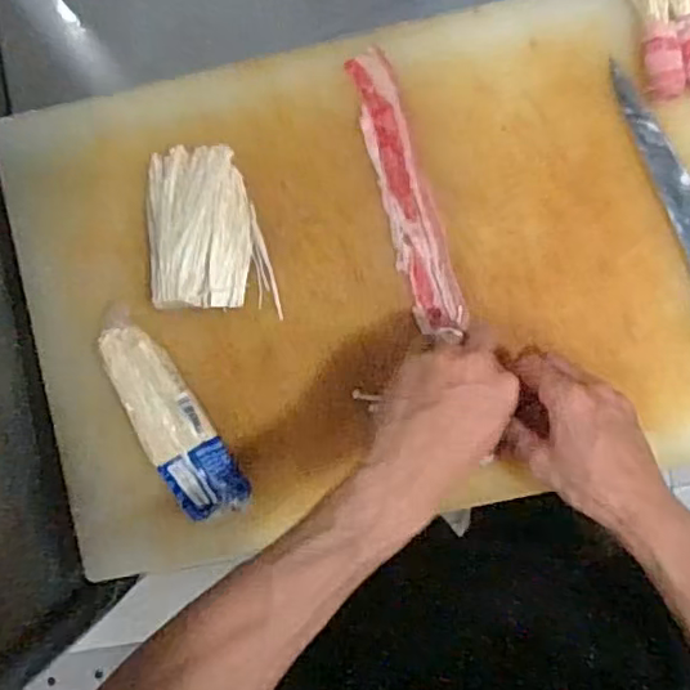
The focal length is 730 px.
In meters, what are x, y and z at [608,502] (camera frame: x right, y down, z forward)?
(0.171, 0.102, 0.471)

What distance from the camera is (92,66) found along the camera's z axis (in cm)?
68.4

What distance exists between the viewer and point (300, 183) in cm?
59.4

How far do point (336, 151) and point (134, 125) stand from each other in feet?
0.53

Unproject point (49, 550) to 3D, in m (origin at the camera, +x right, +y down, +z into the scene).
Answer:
(-0.249, 0.173, 0.614)

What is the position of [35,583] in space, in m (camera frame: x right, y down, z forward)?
(-0.249, 0.192, 0.585)

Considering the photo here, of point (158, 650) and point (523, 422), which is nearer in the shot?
point (158, 650)

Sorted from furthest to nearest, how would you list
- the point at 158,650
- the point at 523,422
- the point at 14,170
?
the point at 14,170
the point at 523,422
the point at 158,650

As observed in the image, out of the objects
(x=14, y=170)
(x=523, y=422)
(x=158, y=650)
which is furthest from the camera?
(x=14, y=170)

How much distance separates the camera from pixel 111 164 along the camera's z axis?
23.08 inches

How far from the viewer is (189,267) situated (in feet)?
1.87

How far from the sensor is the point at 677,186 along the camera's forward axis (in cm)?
56.9

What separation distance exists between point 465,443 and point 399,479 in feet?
0.15

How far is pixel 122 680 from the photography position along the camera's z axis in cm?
40.4

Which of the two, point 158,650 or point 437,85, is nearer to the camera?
point 158,650

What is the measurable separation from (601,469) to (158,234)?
1.206 ft

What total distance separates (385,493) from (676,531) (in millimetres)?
185

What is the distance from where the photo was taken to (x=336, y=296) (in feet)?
1.96

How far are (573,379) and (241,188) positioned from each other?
29.7 cm

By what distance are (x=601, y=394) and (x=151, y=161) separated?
1.268ft

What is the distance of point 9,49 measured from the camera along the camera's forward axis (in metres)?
0.65

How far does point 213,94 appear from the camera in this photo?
1.921ft

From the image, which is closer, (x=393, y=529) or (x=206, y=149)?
(x=393, y=529)
